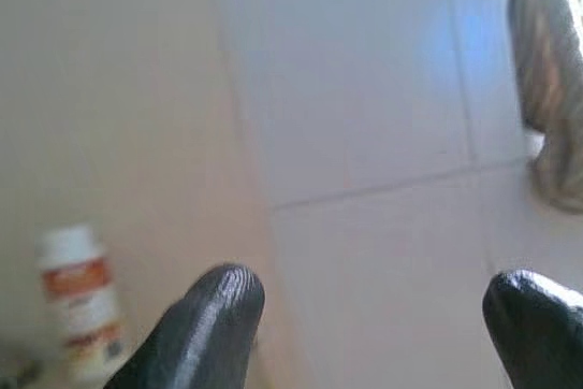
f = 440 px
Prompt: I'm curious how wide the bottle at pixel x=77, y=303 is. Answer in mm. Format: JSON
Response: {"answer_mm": 65}

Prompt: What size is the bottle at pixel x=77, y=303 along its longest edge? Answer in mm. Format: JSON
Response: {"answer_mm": 147}

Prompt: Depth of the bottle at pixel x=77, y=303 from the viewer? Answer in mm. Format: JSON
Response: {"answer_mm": 403}

